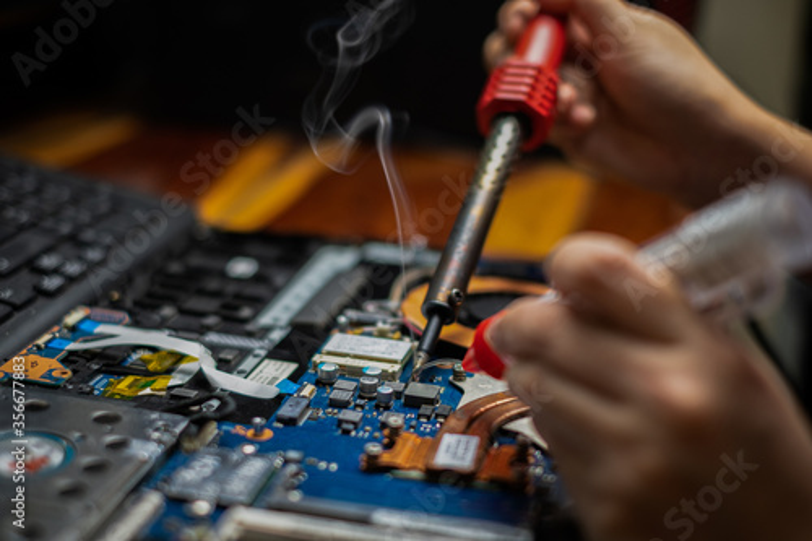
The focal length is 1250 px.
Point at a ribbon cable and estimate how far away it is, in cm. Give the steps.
Position in the image: (182, 348)
Edge pixels: (80, 324), (289, 392)
Size in pixels = sqrt((289 - 80)^2 + (392 - 324)^2) = 220 px
Physical size: about 7.4 cm
Depth = focal length * physical size / size in pixels = 1250 * 7.4 / 220 = 42.0 cm
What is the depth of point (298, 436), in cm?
37.5
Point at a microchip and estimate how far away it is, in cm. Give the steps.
Position in the image: (366, 354)
Edge pixels: (314, 356), (410, 358)
Size in pixels = sqrt((410 - 314)^2 + (358 - 356)^2) = 96 px
Physical size: about 3.2 cm
Depth = focal length * physical size / size in pixels = 1250 * 3.2 / 96 = 41.7 cm
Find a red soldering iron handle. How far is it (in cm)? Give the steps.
Position in the image: (526, 82)
Edge pixels: (486, 135), (552, 17)
Size in pixels = sqrt((552 - 486)^2 + (135 - 17)^2) = 135 px
Physical size: about 5.3 cm
Depth = focal length * physical size / size in pixels = 1250 * 5.3 / 135 = 49.1 cm
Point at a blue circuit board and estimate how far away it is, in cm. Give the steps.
Position in the image: (346, 471)
Edge pixels: (171, 458), (554, 481)
Size in pixels = sqrt((554 - 171)^2 + (481 - 458)^2) = 384 px
Physical size: about 10.9 cm
Depth = focal length * physical size / size in pixels = 1250 * 10.9 / 384 = 35.5 cm
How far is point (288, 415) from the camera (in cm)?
38.0
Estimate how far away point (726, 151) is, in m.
0.51
